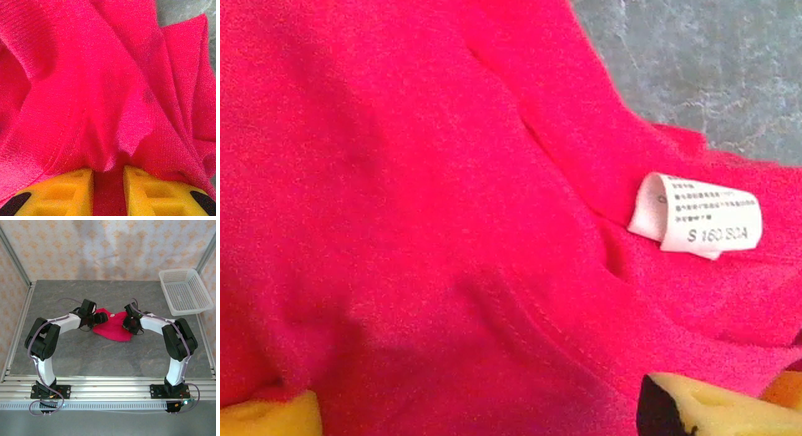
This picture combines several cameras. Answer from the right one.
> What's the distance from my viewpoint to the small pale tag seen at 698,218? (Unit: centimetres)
I'd estimate 13 centimetres.
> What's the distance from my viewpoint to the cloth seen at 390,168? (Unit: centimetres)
I'd estimate 10 centimetres.
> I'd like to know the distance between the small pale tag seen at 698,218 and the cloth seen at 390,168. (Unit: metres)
Best guess: 0.08 metres.
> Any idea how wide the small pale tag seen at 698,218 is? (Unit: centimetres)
Best guess: 2 centimetres.
